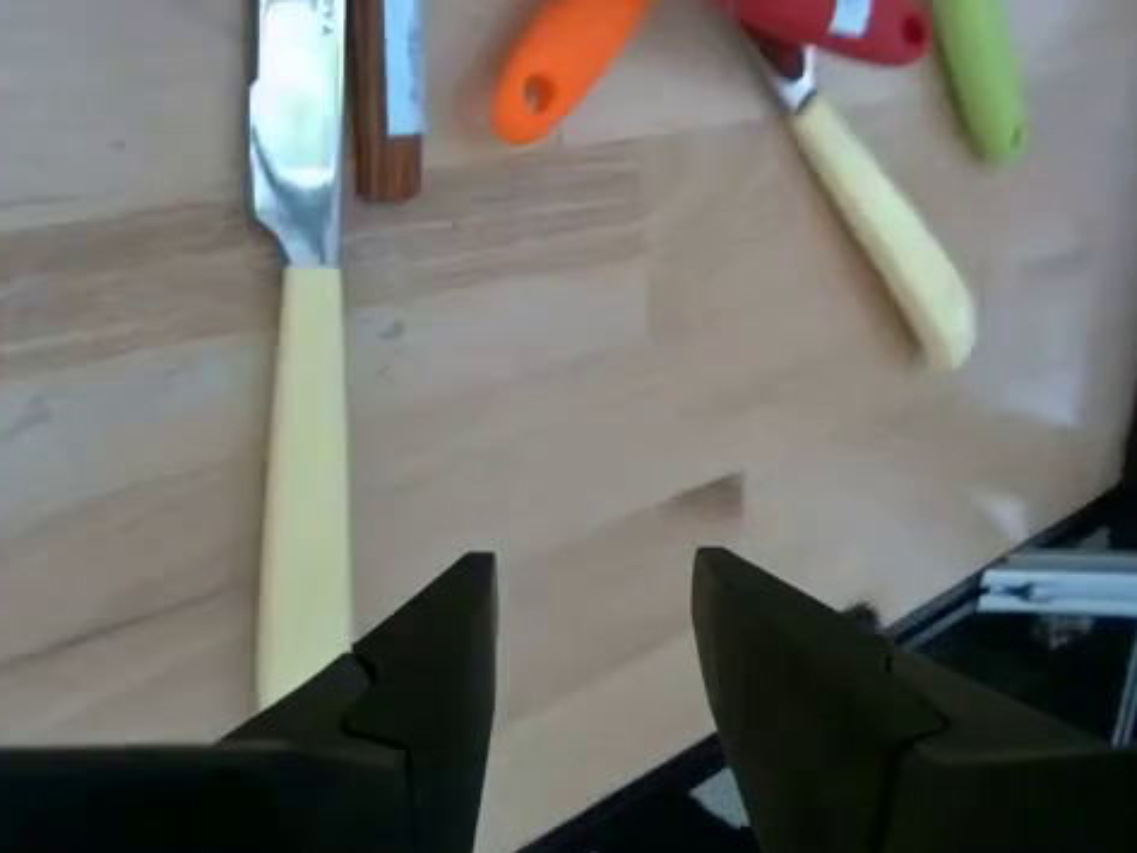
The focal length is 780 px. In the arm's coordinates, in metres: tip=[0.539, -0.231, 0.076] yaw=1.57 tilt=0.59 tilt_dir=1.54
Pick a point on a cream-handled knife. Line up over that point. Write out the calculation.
Cream-handled knife: at (306, 409)
Where the gripper would land: (382, 435)
Error right in the image: about -0.016 m
Error up in the image: about 0.009 m
Image right, in the arm's axes = (cos(yaw), sin(yaw)) = (cos(1.57), sin(1.57)) = (0.001, 1.000)
Image up, in the arm's axes = (-sin(yaw), cos(yaw)) = (-1.000, 0.001)
Move = error right * image right + error up * image up = -0.016 * (0.001, 1.000) + 0.009 * (-1.000, 0.001) = (-0.009, -0.016) m
New position = tip + move = (0.539, -0.231) + (-0.009, -0.016) = (0.530, -0.247) m
Length of the move = sqrt((-0.009)^2 + (-0.016)^2) = 0.018 m
Lined up before the move (within 0.02 m)? 0.018 < 0.02, so yes
